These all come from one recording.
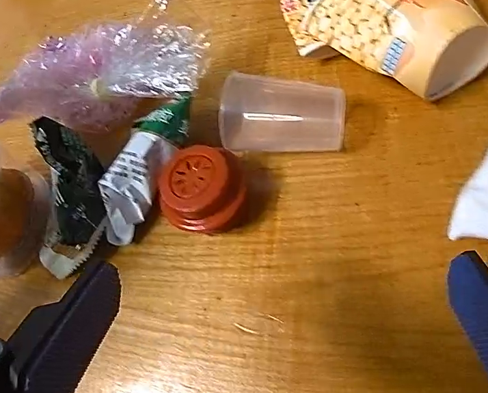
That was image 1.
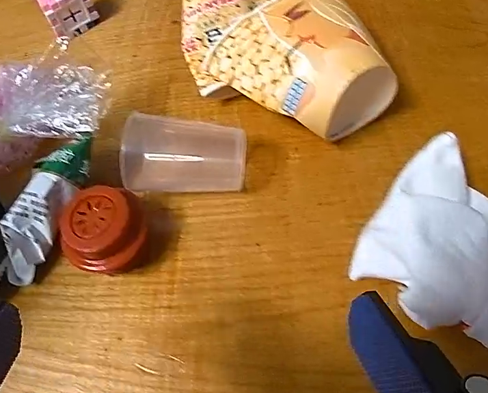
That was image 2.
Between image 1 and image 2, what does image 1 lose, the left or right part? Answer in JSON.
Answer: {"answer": "right"}
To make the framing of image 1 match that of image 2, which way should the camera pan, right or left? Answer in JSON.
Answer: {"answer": "right"}
